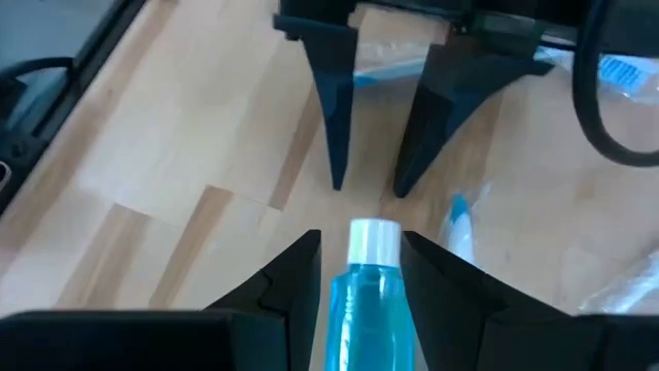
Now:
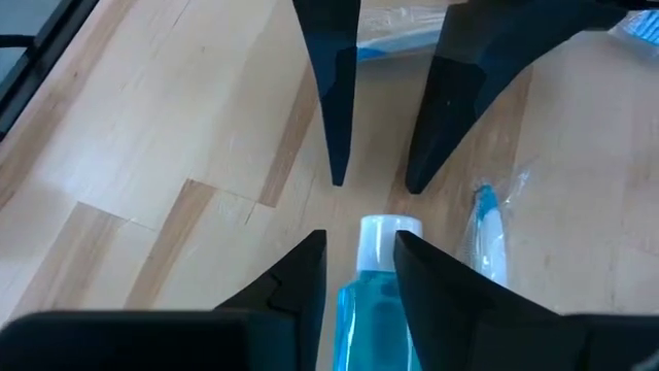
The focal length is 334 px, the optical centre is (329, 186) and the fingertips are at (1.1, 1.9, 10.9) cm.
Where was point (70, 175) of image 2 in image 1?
[106, 180]
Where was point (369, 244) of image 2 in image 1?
[358, 242]
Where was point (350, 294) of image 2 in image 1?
[342, 280]
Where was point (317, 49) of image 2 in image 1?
[322, 81]
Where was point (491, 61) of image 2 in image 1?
[459, 94]
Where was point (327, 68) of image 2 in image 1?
[330, 97]
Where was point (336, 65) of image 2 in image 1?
[337, 95]
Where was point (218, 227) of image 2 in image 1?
[235, 227]
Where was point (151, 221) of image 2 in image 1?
[176, 220]
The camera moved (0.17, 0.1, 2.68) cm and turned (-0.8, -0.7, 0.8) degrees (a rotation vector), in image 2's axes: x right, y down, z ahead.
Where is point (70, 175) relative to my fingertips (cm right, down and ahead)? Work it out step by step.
Same point in image 1: (106, 180)
Lens distortion: small
Without the rotation = (106, 180) rotated by (0.8, 0.7, -0.8) degrees = (112, 178)
Parallax in x = 112 − 70 = 42 px
Pixels from centre = 112 − 329 = -217 px
Depth = (focal length × move right − pixels from centre × move ahead) / parallax = (334 × 0.17 − (-217) × 2.68) / 42 = (56.78 − (-581.56)) / 42 = 638.34 / 42 = 15.2 cm
Right of the camera = (x − centre x) × depth / focal length = (70 − 329) × 15.2 / 334 = -11.8 cm
Down from the camera = (y − centre y) × depth / focal length = (175 − 186) × 15.2 / 334 = -0.5 cm
From the fingertips = (right, down, depth) − fingertips = (-11.8, -0.5, 15.2) − (1.1, 1.9, 10.9) = (-12.9, -2.4, 4.3) cm
If I closed now, would that point be between the fingertips? no
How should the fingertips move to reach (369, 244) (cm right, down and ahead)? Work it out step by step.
Same point in image 1: (358, 242)
Lens distortion: small
Without the rotation = (358, 242) rotated by (0.8, 0.7, -0.8) degrees = (363, 237)
Parallax in y = 237 − 244 = -7 px, too small to triangulate
Estimated depth ≈ 11.4 cm
Right of the camera = (x − centre x) × depth / focal length = (369 − 329) × 11.4 / 334 = 1.4 cm
Down from the camera = (y − centre y) × depth / focal length = (244 − 186) × 11.4 / 334 = 2.0 cm
From the fingertips = (right, down, depth) − fingertips = (1.4, 2.0, 11.4) − (1.1, 1.9, 10.9) = (0.3, 0.1, 0.5) cm
If I closed now, would that point be between the fingertips? yes
